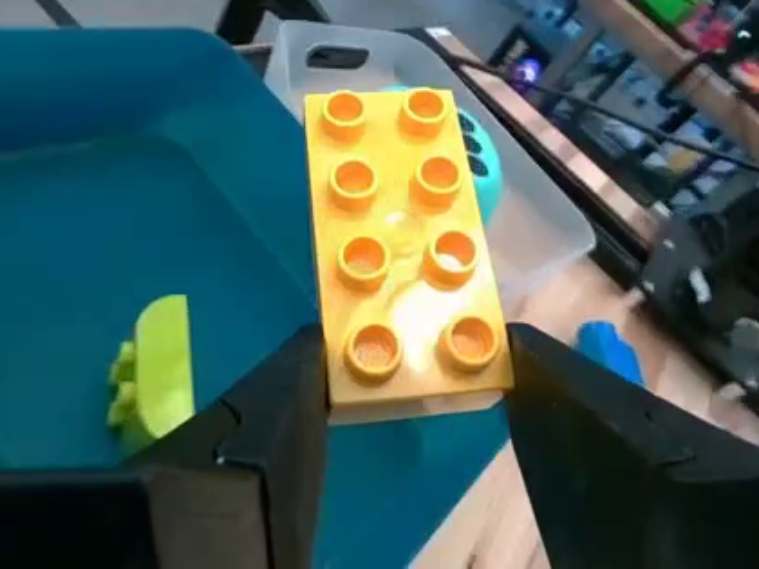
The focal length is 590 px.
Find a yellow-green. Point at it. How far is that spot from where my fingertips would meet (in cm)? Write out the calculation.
Where the fingertips would meet: at (423, 351), depth ≈ 11.0 cm
Yellow-green: at (150, 376), depth ≈ 20.8 cm
Forward = object depth − fingertip depth = 20.8 − 11.0 = 9.8 cm
Right of the fingertips ≈ -8.8 cm
Down from the fingertips ≈ 2.6 cm
Straight-line distance = √(forward² + right² + down²) = √(9.8² + (-8.8)² + 2.6²) = 13.4 cm
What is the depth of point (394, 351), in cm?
9.7
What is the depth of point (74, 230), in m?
0.274
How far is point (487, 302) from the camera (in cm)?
10.3
